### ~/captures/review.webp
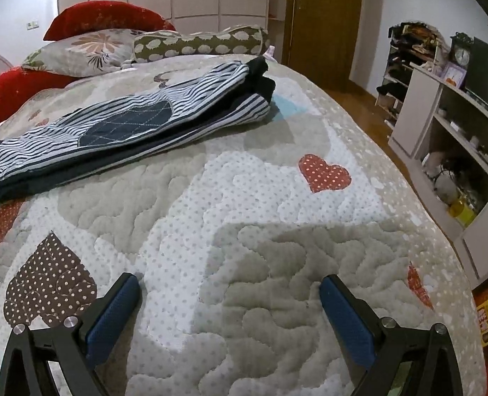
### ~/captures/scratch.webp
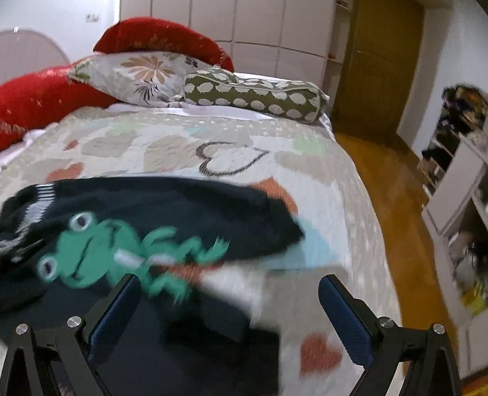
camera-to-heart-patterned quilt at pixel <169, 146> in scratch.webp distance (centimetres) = 38
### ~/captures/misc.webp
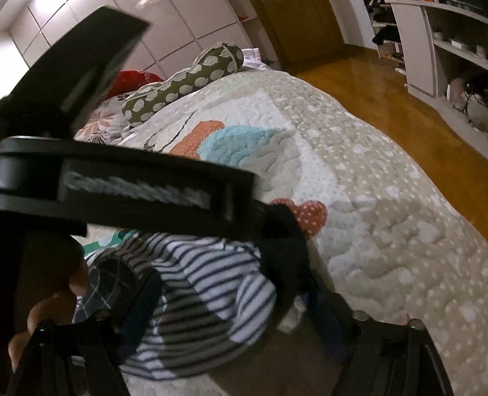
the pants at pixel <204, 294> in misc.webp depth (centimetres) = 10
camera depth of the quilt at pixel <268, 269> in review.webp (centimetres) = 10
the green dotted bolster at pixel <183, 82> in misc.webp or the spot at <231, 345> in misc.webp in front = spot at <231, 345> in misc.webp
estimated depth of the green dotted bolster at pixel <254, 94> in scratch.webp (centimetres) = 55
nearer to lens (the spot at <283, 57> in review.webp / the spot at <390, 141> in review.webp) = spot at <390, 141> in review.webp
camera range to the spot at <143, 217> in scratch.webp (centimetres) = 23
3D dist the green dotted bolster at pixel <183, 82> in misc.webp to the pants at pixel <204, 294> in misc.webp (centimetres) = 61
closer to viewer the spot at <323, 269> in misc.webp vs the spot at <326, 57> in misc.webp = spot at <323, 269> in misc.webp
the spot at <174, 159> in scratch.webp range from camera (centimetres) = 35
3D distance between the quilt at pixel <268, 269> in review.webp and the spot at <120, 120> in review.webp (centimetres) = 22
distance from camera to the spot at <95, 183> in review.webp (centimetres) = 14
